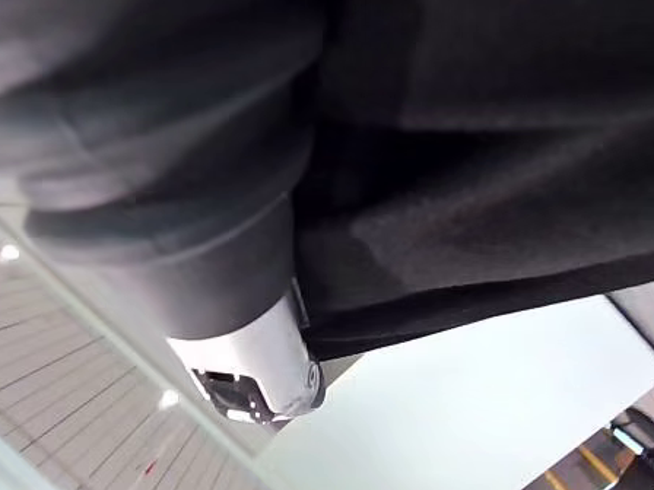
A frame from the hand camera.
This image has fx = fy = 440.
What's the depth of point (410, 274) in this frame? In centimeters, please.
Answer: 8.7 centimeters
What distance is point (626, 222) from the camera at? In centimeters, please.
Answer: 8.1 centimeters
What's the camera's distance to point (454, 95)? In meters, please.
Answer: 0.066 meters
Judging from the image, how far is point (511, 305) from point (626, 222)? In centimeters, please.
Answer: 2.7 centimeters
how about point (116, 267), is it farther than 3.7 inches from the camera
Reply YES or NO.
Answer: NO
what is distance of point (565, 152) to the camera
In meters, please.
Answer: 0.075 meters
